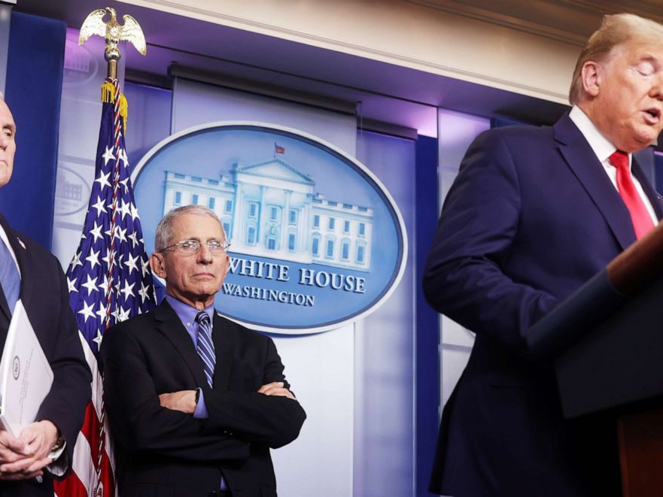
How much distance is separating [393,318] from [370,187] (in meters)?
0.71

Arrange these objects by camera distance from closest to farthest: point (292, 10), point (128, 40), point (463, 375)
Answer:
point (463, 375), point (128, 40), point (292, 10)

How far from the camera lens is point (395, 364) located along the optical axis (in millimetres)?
5133

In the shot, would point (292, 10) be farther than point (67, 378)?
Yes

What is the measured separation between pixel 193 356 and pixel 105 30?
1.68m

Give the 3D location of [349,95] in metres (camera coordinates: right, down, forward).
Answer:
(0.10, -0.85, 5.40)

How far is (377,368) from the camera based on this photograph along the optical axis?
5.07 metres

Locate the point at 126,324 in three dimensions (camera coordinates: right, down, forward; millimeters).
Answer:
(-686, 254, 3217)

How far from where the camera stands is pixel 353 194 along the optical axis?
515cm

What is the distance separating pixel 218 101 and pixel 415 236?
1.32 meters

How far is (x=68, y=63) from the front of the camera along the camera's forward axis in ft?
15.0

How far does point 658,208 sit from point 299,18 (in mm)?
3487

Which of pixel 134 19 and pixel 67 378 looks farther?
pixel 134 19

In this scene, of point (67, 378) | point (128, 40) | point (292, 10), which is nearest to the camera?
point (67, 378)

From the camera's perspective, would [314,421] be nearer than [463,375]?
No

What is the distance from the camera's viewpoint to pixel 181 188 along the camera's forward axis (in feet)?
15.5

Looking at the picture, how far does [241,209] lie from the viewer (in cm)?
489

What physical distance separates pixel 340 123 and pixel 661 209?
3648mm

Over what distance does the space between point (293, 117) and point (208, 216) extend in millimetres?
1793

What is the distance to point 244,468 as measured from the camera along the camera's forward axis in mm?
2931

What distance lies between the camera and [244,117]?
5.09m

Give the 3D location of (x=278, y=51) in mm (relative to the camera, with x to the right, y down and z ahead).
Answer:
(-274, -1026, 5024)

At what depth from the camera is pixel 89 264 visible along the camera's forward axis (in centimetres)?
366
